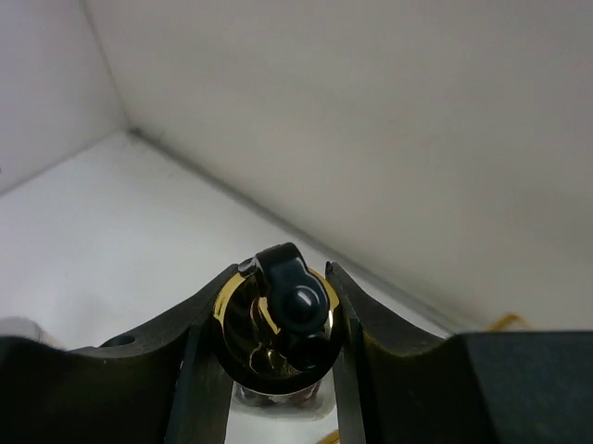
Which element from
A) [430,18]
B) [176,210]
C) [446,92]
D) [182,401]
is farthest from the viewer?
[176,210]

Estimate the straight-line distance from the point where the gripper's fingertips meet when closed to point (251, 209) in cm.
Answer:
56.1

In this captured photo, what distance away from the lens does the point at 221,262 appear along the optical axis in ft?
2.069

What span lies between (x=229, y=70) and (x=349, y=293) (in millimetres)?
513

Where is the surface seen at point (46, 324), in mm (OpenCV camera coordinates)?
(-373, 148, 537)

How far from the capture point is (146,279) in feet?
1.947

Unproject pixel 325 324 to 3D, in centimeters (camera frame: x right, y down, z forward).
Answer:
(0.8, 2.8, 10.1)

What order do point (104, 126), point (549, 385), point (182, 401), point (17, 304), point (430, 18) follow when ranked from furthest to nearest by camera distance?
1. point (104, 126)
2. point (17, 304)
3. point (430, 18)
4. point (182, 401)
5. point (549, 385)

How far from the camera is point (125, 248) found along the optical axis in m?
0.628

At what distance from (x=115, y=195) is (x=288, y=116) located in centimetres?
39.4

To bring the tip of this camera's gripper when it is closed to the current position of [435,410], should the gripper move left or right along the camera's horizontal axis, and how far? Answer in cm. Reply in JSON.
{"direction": "right", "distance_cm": 2.1}

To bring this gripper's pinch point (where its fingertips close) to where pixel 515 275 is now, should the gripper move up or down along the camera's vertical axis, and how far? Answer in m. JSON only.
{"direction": "down", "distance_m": 0.047}

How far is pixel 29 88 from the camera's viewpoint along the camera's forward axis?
65.7cm

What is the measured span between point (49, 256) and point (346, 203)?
0.501 meters

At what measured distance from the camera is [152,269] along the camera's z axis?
1.986ft

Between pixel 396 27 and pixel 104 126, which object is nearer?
pixel 396 27

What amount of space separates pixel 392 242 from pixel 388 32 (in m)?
0.305

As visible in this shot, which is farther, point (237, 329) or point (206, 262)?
point (206, 262)

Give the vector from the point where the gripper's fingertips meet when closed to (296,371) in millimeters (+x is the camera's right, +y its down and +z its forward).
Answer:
(5, 21, -49)

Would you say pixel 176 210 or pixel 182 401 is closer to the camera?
pixel 182 401

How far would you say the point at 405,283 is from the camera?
0.613 metres

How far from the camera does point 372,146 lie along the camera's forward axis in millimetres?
477

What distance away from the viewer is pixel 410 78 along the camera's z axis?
0.390m

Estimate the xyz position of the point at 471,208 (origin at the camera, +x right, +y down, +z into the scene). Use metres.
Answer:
(0.213, -0.020, 0.450)

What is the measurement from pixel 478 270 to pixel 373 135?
0.784 feet

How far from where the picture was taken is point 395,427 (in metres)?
0.057

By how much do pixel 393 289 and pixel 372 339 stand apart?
569 millimetres
